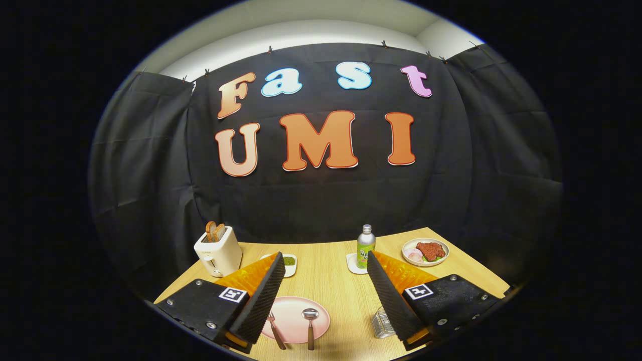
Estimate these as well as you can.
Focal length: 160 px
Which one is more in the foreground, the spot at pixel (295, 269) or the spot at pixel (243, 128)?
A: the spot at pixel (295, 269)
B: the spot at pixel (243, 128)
A: the spot at pixel (295, 269)
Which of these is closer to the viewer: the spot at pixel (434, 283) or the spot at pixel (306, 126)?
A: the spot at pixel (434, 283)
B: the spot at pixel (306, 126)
A: the spot at pixel (434, 283)
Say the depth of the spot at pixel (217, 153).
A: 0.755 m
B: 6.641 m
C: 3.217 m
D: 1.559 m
A: 0.755 m
